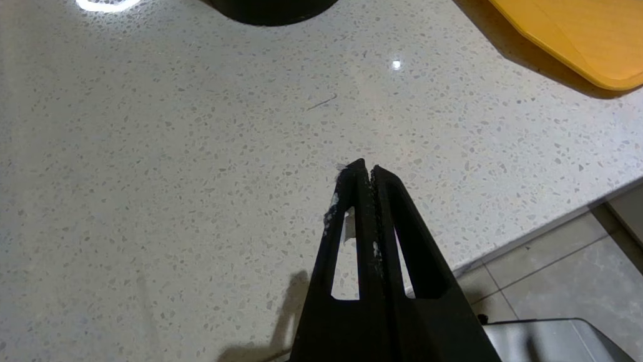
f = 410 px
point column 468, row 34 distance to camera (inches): 13.3
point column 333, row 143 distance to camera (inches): 11.6
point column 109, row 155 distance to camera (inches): 11.9
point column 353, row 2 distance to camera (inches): 14.2
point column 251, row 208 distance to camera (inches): 10.8
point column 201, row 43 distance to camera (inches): 13.7
